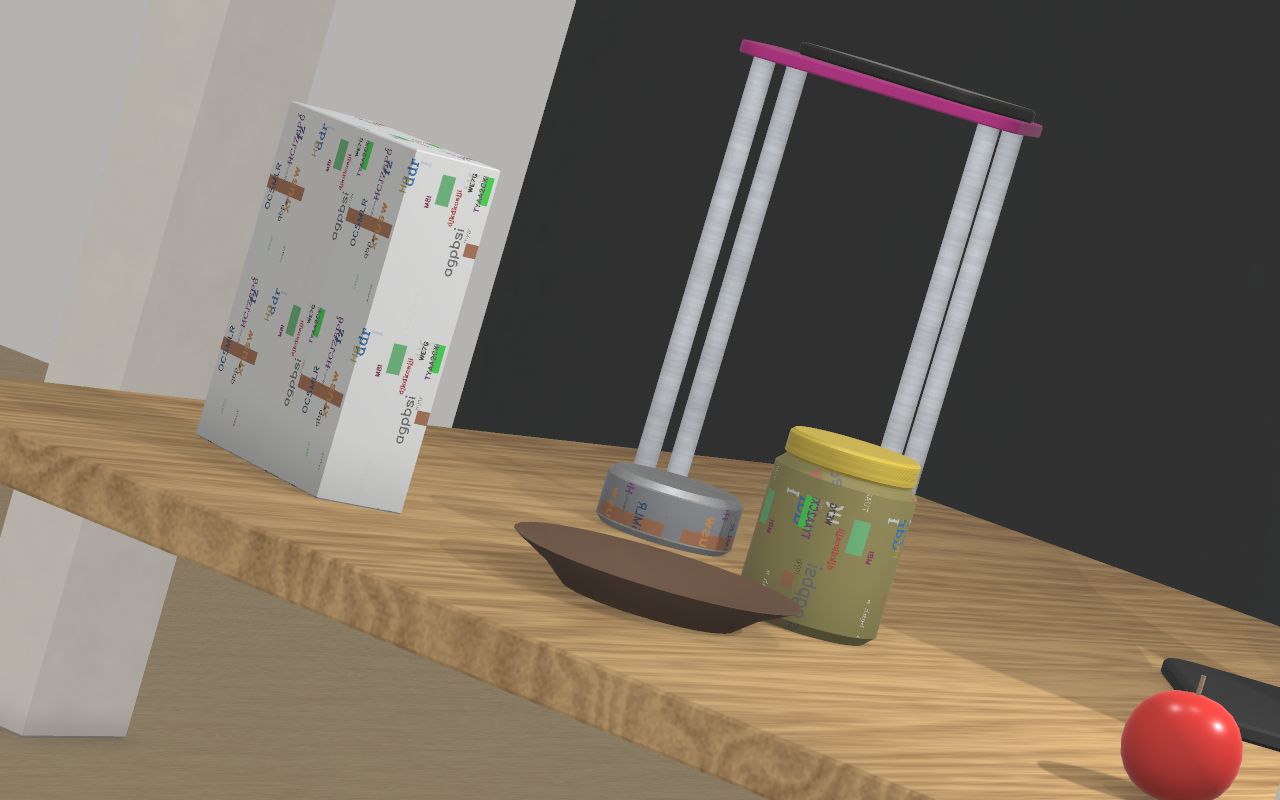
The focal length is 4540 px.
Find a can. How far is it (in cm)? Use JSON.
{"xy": [669, 509], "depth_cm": 269.9}
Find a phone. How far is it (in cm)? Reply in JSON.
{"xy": [917, 82], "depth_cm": 277.3}
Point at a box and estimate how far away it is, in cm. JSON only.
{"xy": [347, 307], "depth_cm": 248.6}
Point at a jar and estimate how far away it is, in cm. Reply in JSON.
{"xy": [833, 533], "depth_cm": 249.4}
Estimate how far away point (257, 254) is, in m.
2.569
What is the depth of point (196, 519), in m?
2.335
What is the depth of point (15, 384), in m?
2.577
